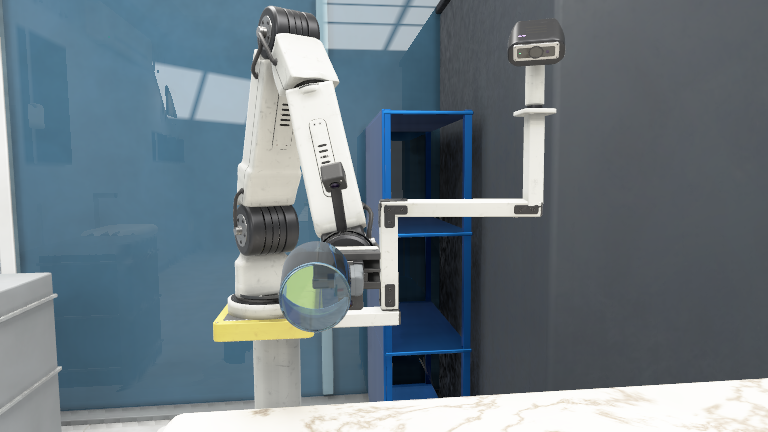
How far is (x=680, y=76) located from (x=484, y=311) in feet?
3.462

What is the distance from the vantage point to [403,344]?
6.790 feet

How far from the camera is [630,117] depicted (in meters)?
1.378

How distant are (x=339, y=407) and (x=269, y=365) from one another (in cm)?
22.7

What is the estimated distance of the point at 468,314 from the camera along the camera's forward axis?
2.004 m

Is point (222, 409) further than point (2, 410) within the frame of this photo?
Yes

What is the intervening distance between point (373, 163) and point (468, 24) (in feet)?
2.356

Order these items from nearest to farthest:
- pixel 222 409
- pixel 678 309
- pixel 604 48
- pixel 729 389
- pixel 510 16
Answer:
pixel 729 389 → pixel 604 48 → pixel 678 309 → pixel 510 16 → pixel 222 409

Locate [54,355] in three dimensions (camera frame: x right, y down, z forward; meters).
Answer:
(-1.398, 0.592, 2.117)

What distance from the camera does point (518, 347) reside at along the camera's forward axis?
1629 millimetres

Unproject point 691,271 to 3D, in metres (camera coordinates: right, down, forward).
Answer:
(0.886, 0.160, 1.438)

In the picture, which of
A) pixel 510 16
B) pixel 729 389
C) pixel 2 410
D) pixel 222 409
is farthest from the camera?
pixel 222 409

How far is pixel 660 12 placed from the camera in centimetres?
136.3

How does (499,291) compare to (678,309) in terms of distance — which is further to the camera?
(499,291)

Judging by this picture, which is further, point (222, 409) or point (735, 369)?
point (222, 409)

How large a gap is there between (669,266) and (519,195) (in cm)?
46.9

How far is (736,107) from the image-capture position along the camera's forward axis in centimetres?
141.2

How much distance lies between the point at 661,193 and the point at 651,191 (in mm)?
31

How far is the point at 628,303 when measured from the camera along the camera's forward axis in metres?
1.423

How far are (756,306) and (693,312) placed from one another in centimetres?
20.1

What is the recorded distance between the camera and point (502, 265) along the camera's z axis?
5.788ft

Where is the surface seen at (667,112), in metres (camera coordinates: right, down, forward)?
(0.789, -0.288, 1.389)

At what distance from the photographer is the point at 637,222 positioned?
1406 mm
